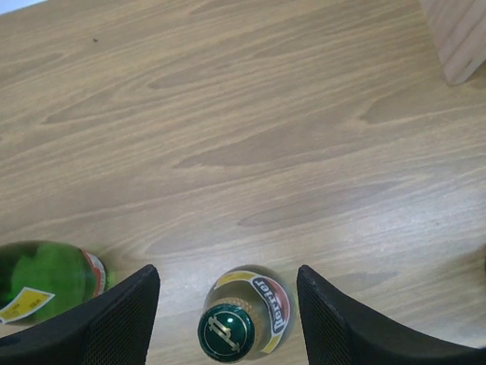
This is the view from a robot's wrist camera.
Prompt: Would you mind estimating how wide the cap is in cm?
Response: 2.5 cm

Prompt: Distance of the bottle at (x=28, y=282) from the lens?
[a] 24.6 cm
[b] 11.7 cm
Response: a

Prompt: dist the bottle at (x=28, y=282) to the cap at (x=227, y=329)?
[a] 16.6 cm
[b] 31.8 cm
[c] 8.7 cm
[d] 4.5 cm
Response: a

